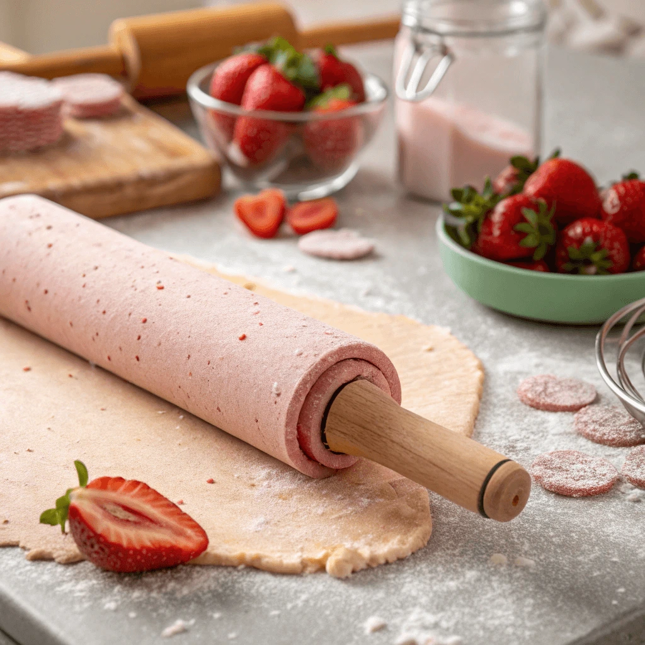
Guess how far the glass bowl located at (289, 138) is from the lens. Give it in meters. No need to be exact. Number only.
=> 0.76
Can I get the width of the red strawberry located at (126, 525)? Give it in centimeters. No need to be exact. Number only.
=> 3
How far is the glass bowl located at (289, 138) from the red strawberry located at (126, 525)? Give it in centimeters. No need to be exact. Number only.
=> 35
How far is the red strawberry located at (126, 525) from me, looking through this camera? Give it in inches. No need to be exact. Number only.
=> 18
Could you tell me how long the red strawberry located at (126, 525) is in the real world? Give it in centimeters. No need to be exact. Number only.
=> 5
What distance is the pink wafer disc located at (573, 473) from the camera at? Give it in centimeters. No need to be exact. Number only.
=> 52
